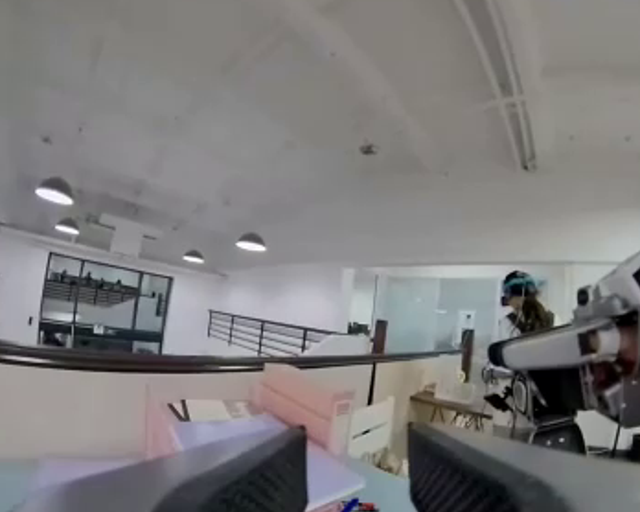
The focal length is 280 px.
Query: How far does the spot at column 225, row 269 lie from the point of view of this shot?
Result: 6.65 meters
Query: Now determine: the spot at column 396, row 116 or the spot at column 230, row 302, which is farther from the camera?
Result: the spot at column 230, row 302
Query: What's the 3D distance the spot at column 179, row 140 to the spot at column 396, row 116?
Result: 3.03 meters
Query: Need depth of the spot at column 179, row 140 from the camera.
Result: 3.79 meters
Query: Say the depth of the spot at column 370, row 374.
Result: 1.34 meters
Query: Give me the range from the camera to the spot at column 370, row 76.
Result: 2.54 meters
